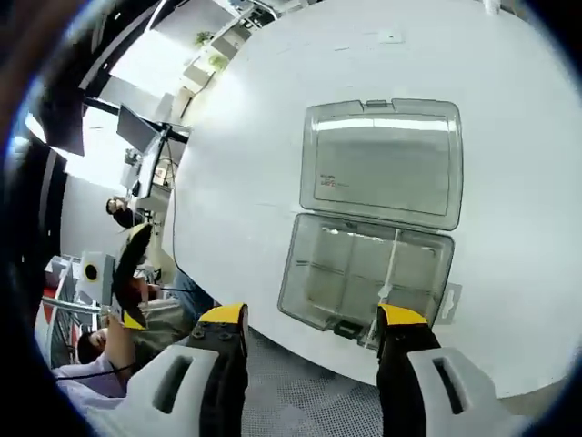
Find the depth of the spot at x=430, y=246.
about 7 in
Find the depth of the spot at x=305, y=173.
about 11 in
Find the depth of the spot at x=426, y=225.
about 6 in
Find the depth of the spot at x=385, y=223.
about 7 in
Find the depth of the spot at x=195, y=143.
about 21 in
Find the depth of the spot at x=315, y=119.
about 8 in
